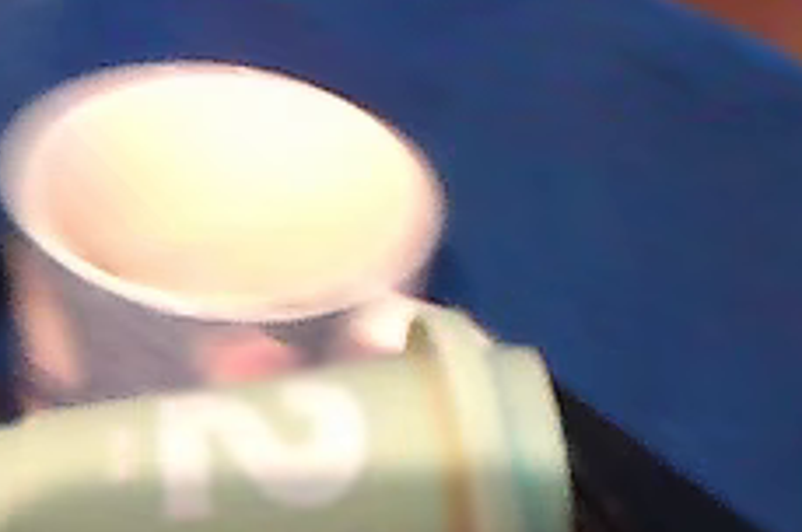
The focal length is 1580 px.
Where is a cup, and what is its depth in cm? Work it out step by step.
Location: (218, 222)
Endpoints: (7, 247), (438, 190)
Size in pixels = √((438 − 7)² + (247 − 190)²) = 435 px
Actual size ≈ 8.5 cm
Depth = focal length × actual size / size in pixels = 1580 × 8.5 / 435 = 30.9 cm
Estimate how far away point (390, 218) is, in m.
0.31
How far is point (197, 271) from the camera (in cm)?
34.4
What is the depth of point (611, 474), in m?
0.11
